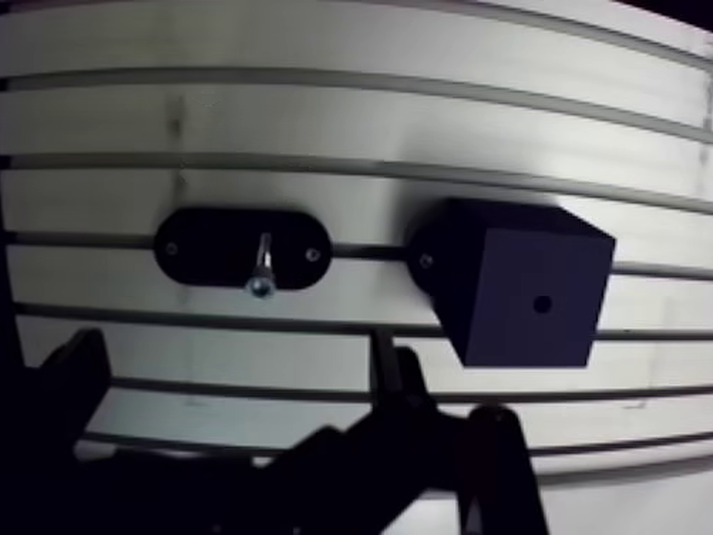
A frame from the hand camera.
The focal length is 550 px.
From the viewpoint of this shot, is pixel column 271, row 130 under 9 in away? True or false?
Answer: False.
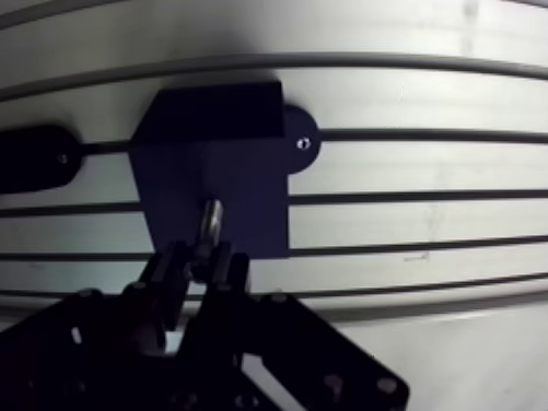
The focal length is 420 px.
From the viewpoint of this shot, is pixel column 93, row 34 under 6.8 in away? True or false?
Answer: False.
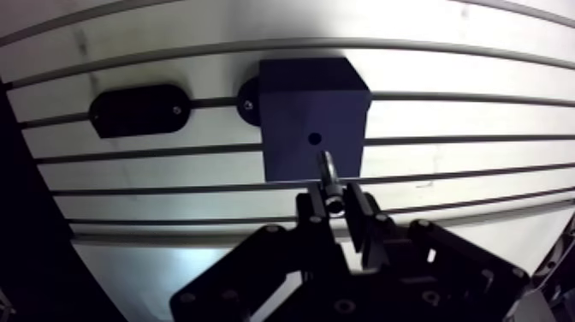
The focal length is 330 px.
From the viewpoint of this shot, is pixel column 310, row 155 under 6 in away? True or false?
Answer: False.
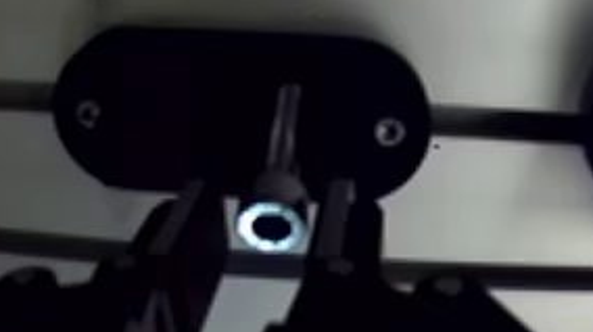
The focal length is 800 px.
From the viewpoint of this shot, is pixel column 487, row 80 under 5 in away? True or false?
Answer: False.
